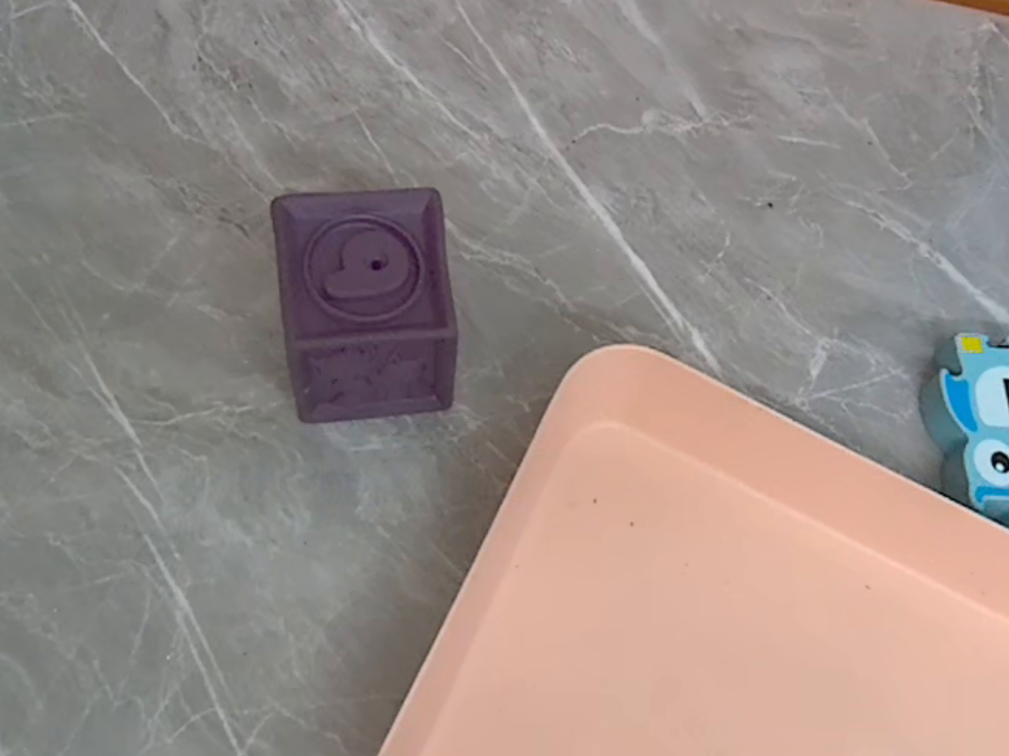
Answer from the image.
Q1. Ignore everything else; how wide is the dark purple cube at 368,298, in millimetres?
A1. ~54 millimetres

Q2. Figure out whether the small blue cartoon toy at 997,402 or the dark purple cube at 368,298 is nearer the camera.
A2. The dark purple cube

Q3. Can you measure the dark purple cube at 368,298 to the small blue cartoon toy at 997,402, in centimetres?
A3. ~23.5 centimetres

